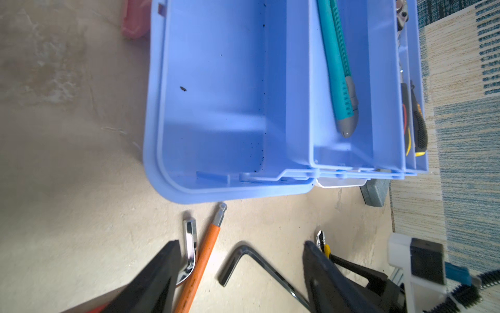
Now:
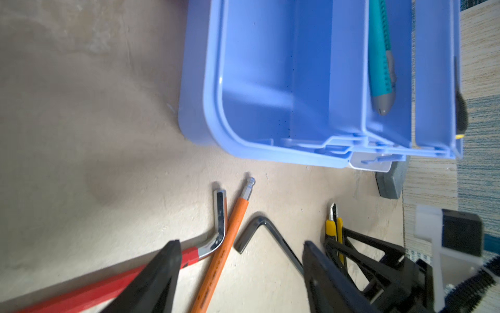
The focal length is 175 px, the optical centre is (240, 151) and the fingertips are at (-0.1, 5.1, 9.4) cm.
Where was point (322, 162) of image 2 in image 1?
[282, 192]
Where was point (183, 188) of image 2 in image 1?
[151, 221]
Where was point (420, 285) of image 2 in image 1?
[398, 308]
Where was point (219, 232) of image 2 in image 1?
[189, 261]
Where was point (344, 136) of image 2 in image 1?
[297, 169]
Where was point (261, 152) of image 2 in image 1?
[212, 196]
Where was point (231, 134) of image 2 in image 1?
[174, 186]
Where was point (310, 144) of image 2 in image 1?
[266, 177]
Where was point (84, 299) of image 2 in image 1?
out of view
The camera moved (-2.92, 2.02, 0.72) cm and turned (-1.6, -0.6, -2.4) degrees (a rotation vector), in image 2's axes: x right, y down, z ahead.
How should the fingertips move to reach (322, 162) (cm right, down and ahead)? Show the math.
Match in image 1: (282, 192)
Lens distortion: small
Corrected for the turn = (282, 192) rotated by (1.6, 0.6, 2.4) degrees = (282, 189)
Disparity in x = 282 - 322 = -40 px
Pixels from centre = 282 - 240 = 42 px
Depth = (focal length · move right - pixels from centre · move ahead) / disparity = (175 · (-2.92) - 42 · 0.72) / (-40) = (-511 - 30.24) / (-40) = -541.24 / (-40) = 13.5 cm
Right of the camera = (x - centre x) · depth / focal length = (322 - 240) · 13.5 / 175 = 6.3 cm
Down from the camera = (y - centre y) · depth / focal length = (162 - 151) · 13.5 / 175 = 0.8 cm
Offset = (right, down, depth) - fingertips = (6.3, 0.8, 13.5) - (-0.1, 5.1, 9.4) = (6.4, -4.3, 4.1) cm
Would closing now pinch that exact spot? no
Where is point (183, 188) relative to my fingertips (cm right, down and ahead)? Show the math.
Match in image 1: (151, 221)
Lens distortion: small
Corrected for the turn = (151, 221) rotated by (1.6, 0.6, 2.4) degrees = (151, 211)
Disparity in x = 151 - 183 = -32 px
Pixels from centre = 151 - 240 = -89 px
Depth = (focal length · move right - pixels from centre · move ahead) / disparity = (175 · (-2.92) - (-89) · 0.72) / (-32) = (-511 - (-64.08)) / (-32) = -446.92 / (-32) = 14.0 cm
Right of the camera ≈ -4.5 cm
Down from the camera ≈ 2.8 cm
Offset = (right, down, depth) - fingertips = (-4.5, 2.8, 14.0) - (-0.1, 5.1, 9.4) = (-4.4, -2.3, 4.6) cm
Would closing now pinch that exact spot? no
